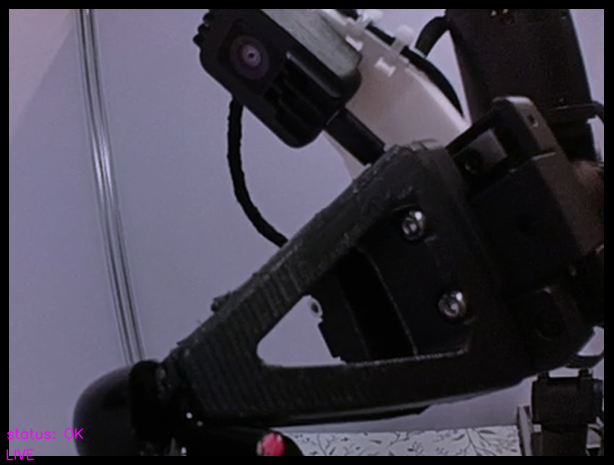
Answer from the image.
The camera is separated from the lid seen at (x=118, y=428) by 2.6 in.
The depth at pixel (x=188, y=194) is 36.1 in.
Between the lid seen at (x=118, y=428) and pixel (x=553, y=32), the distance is 7.7 in.
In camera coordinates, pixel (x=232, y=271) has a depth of 35.3 in.
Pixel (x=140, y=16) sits 36.4 in from the camera.
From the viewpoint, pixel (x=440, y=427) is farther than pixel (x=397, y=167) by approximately 25.9 in.
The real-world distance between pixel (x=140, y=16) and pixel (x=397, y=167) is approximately 38.5 in.
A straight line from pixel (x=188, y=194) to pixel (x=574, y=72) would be 32.0 in long.
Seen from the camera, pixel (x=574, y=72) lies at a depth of 6.8 in.
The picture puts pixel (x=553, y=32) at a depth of 6.7 in.
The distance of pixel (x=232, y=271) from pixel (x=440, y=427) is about 18.1 in.
